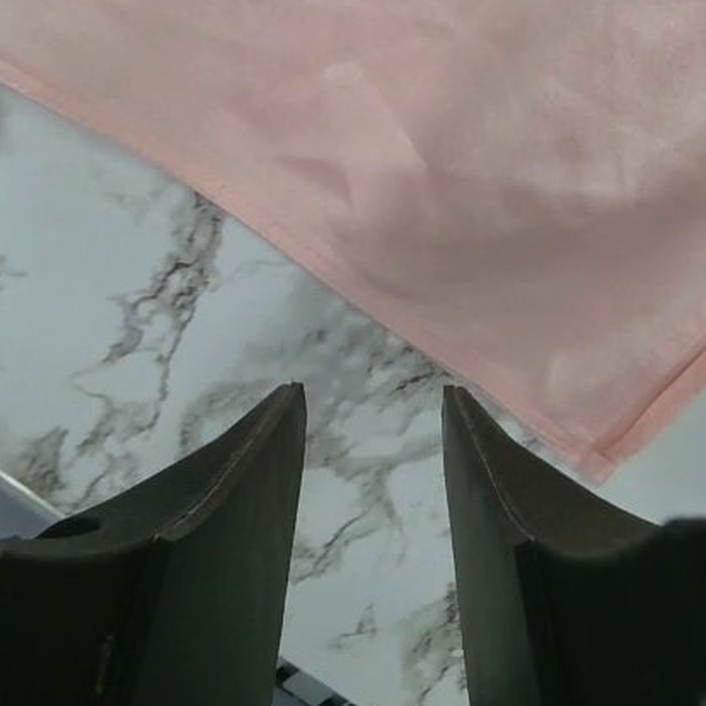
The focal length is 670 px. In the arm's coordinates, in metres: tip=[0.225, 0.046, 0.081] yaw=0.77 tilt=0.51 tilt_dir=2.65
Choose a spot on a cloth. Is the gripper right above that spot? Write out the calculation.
Cloth: pixel (572, 137)
Going straight down, the gripper lands at: (414, 293)
Offset right in the picture ≈ 0.045 m
Offset up in the picture ≈ 0.049 m
Picture right, in the arm's axes = (cos(yaw), sin(yaw)) = (cos(0.77), sin(0.77)) = (0.718, 0.696)
Picture up, in the arm's axes = (-sin(yaw), cos(yaw)) = (-0.696, 0.718)
Move = offset right × picture right + offset up × picture up = 0.045 × (0.718, 0.696) + 0.049 × (-0.696, 0.718) = (-0.002, 0.067) m
Target = tip + move = (0.225, 0.046) + (-0.002, 0.067) = (0.223, 0.113) m
Distance to move = √((-0.002)² + 0.067²) = 0.067 m
Lined up (within 0.02 m)? 0.067 ≥ 0.02, so no
